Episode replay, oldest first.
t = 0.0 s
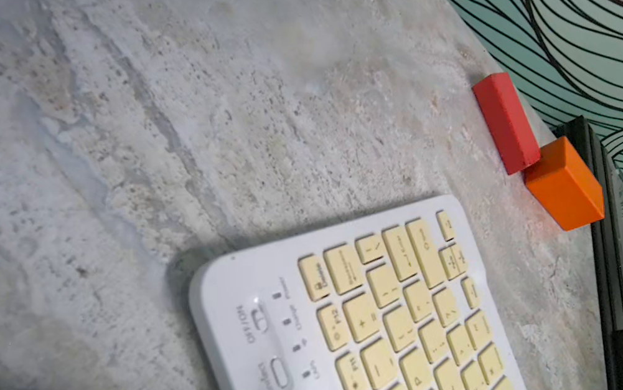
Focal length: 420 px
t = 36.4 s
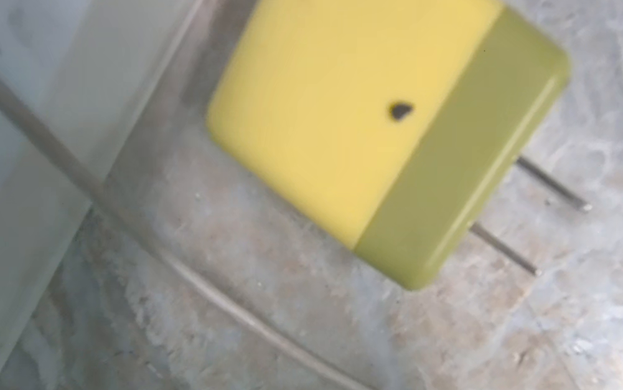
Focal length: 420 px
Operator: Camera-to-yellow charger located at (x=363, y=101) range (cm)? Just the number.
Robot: 7.0
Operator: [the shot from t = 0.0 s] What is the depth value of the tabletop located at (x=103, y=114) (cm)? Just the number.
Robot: 13.0
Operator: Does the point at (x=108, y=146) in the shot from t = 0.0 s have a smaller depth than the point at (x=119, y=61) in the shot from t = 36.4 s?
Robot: nope
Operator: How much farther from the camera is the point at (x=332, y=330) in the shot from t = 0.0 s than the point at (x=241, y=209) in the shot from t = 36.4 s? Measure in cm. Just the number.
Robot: 3.3
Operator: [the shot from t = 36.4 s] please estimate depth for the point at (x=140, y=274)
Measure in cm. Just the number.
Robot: 11.3
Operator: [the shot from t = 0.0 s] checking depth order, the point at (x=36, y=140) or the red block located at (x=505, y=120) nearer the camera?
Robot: point at (x=36, y=140)
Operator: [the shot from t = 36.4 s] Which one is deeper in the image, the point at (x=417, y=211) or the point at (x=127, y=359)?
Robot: point at (x=127, y=359)
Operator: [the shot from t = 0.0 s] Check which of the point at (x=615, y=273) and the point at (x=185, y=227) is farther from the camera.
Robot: point at (x=615, y=273)
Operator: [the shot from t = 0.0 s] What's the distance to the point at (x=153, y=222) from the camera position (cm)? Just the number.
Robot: 12.5
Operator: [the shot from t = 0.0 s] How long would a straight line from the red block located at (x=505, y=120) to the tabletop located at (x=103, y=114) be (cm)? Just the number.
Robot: 22.7
